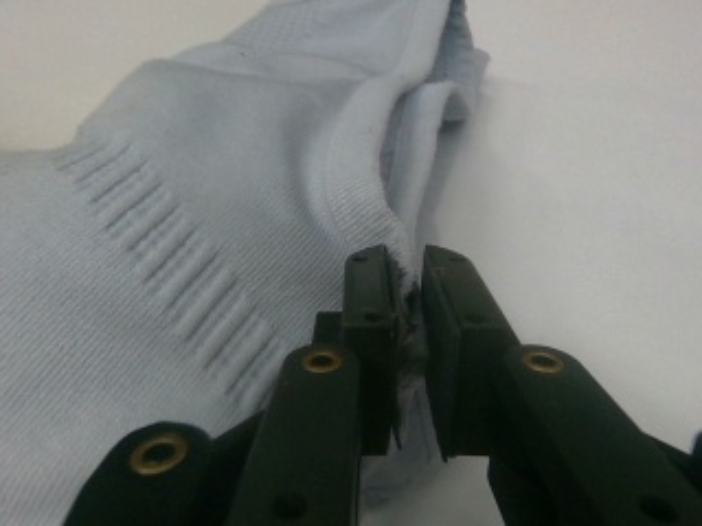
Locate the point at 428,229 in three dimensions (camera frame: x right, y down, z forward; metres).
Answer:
(0.033, -0.014, 0.202)

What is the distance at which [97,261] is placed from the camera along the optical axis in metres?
0.096

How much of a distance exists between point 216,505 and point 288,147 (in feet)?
0.314

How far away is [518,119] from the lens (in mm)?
238

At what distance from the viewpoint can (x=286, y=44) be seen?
19.1cm

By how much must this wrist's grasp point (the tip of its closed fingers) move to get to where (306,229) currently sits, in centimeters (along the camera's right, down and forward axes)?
(-2.1, -1.5, 0.8)

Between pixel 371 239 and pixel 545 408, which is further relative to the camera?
pixel 371 239

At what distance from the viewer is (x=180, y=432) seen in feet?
0.204

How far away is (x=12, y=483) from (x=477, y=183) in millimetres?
190

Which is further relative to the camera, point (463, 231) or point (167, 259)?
point (463, 231)

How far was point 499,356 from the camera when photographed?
0.076 metres

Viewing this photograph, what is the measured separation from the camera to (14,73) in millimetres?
268

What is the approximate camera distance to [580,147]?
0.740 feet

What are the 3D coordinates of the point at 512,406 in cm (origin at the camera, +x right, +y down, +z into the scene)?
(2.3, 2.0, 6.7)

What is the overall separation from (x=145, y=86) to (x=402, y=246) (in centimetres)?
8.6

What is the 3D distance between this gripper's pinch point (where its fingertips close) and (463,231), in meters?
0.098

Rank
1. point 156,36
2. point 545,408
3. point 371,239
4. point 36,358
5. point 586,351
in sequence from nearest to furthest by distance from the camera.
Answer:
point 545,408
point 36,358
point 371,239
point 586,351
point 156,36

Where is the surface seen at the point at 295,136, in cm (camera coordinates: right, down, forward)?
(-1.6, -3.5, 13.4)

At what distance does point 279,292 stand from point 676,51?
0.282m

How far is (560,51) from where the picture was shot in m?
0.268

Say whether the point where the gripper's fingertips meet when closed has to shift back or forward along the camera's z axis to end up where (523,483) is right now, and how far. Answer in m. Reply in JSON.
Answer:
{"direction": "back", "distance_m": 0.046}

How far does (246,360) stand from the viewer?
0.330 feet

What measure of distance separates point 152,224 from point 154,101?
0.142 feet

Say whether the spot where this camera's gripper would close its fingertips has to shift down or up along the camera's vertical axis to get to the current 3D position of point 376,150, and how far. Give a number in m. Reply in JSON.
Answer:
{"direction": "up", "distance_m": 0.036}

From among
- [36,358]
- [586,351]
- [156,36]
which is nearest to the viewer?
[36,358]

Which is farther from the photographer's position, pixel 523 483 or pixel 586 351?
pixel 586 351

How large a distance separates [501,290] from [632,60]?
176mm
